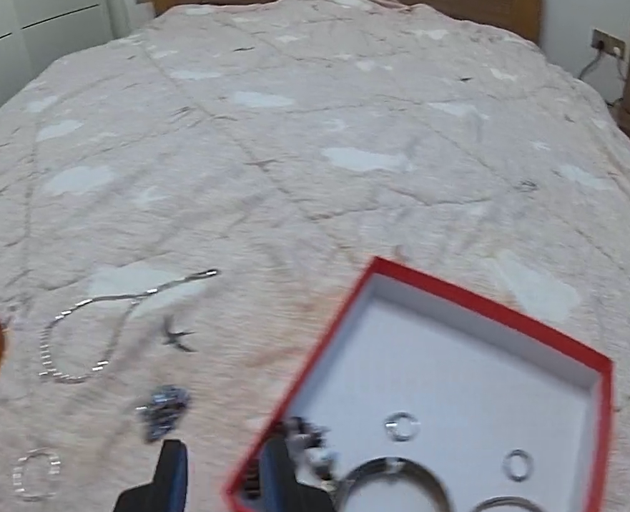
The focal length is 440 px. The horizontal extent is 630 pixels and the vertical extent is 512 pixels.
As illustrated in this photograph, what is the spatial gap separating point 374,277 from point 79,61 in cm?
117.3

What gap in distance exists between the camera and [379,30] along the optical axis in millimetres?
1141

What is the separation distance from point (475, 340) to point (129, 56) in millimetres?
1128

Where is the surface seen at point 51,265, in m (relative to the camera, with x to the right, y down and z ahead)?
(-0.251, 0.001, 0.370)

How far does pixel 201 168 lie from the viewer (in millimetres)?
520

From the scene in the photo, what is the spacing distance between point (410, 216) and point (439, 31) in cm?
95.6

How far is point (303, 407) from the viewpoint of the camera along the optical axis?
0.265 m

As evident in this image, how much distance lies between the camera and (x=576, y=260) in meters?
0.413

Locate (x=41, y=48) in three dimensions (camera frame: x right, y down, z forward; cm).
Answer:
(-95.8, -85.1, 130.0)

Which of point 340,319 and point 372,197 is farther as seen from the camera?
point 372,197

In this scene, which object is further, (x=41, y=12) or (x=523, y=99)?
(x=41, y=12)

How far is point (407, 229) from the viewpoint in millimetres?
436

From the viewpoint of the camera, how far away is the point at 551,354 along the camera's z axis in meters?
0.291

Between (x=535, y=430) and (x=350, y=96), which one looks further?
(x=350, y=96)

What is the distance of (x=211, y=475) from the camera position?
0.748ft

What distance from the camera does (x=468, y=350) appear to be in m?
0.310

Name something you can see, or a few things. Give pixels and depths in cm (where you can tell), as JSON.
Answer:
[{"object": "red box", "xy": [581, 350], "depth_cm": 27.7}, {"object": "clear bracelet", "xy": [35, 473]}, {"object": "small dark trinket", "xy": [164, 407], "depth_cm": 26.3}, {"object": "silver chain", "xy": [101, 328]}]

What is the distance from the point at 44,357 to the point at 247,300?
167 millimetres
